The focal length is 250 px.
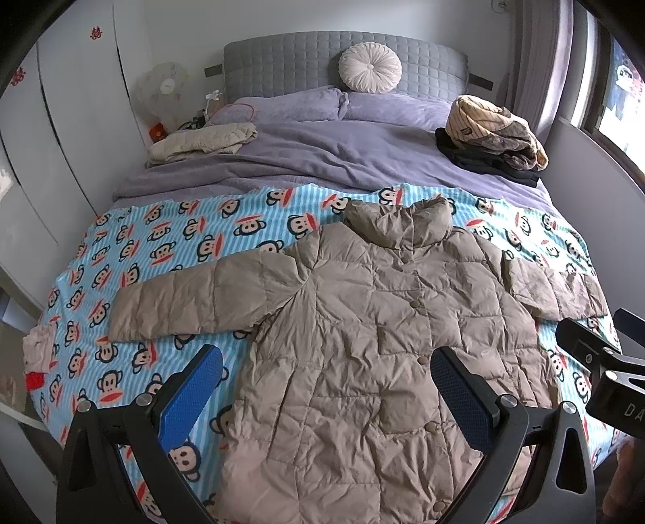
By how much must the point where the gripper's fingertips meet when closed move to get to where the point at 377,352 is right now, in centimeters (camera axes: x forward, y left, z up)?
(22.2, -7.4, -7.9)

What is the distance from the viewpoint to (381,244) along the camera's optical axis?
478mm

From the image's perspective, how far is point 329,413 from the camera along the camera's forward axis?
0.29 metres

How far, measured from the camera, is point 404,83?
1.14 metres

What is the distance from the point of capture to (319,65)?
1.12 m

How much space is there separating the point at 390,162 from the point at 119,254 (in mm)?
857

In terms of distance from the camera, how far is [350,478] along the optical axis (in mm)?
233

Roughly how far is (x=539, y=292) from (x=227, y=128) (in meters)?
1.13

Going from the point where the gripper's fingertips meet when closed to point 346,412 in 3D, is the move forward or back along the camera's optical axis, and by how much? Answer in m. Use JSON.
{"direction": "forward", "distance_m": 0.164}

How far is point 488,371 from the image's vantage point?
0.31m

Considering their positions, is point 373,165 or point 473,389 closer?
point 473,389

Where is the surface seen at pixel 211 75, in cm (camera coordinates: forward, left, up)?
(132.9, 91.1, 157.7)

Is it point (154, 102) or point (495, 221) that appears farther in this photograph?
point (154, 102)

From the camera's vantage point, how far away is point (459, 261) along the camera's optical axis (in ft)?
1.48

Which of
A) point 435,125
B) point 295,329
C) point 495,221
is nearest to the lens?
point 295,329

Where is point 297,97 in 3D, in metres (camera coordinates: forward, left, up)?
(1.158, 0.168, 1.018)

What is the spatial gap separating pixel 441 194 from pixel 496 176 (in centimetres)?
33.7

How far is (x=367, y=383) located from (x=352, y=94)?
1.45 metres

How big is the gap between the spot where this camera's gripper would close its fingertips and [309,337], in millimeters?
249

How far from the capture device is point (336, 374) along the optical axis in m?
0.33

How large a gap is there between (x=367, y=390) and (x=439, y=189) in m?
0.55

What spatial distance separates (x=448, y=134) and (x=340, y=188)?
520mm

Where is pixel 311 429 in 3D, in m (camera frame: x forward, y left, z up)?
(0.280, 0.020, -0.199)

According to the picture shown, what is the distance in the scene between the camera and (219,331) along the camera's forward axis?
38.9cm

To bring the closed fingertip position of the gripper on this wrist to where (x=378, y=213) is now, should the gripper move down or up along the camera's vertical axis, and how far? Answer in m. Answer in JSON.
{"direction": "up", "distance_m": 0.162}

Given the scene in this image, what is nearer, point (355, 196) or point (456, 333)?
point (456, 333)

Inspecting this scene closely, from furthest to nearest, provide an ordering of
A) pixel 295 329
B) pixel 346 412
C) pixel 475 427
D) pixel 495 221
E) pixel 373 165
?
pixel 373 165, pixel 495 221, pixel 295 329, pixel 346 412, pixel 475 427
